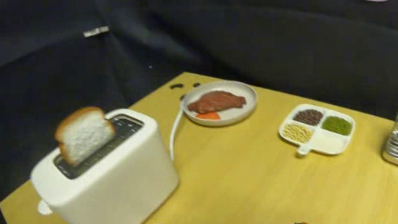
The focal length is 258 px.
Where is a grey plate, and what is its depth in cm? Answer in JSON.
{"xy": [248, 96], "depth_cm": 70.0}
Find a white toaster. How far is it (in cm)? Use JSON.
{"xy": [118, 185], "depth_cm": 33.3}
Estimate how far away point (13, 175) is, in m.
0.703
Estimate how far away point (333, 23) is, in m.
0.574
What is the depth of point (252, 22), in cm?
69.1
